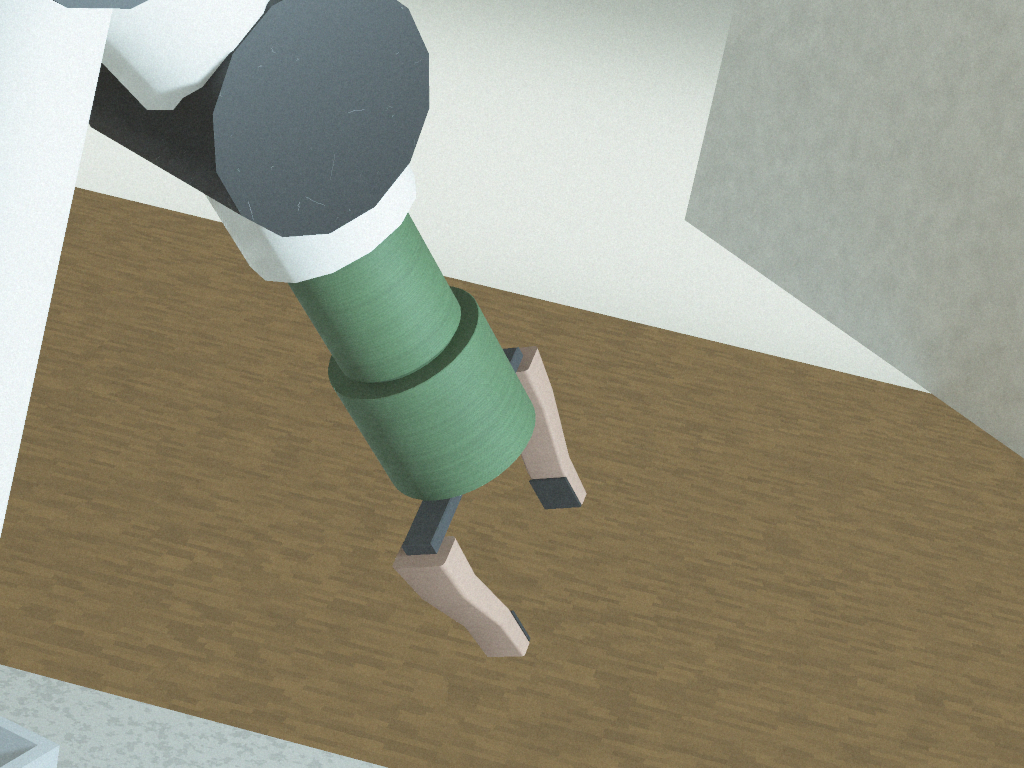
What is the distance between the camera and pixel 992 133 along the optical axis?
5.13 m

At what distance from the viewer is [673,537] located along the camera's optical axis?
4143mm

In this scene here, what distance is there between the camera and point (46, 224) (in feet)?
1.97

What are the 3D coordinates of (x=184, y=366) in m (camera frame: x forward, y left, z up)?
(4.492, 0.727, 0.039)

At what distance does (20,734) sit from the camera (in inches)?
46.05

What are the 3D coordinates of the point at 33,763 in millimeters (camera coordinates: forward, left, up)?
(1149, 271, -215)

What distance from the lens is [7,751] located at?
1.18 metres

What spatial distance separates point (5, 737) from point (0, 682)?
19.1 centimetres

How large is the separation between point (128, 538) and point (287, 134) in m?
3.08

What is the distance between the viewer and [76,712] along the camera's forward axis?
1.34 metres

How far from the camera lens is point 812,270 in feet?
19.12

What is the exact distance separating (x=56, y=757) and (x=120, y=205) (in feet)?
14.56

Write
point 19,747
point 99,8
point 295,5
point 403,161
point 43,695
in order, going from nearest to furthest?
point 99,8 < point 295,5 < point 403,161 < point 19,747 < point 43,695

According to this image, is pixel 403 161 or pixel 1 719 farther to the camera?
pixel 1 719

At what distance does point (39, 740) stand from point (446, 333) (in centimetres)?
51.8

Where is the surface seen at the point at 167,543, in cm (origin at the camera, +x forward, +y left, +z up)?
(368.1, 62.6, -29.0)

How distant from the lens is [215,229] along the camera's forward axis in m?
5.45

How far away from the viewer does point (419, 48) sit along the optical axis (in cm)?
70.1

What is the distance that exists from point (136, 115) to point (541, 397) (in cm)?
24.2

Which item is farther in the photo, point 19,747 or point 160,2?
point 19,747

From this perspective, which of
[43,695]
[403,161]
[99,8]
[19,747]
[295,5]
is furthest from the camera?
[43,695]
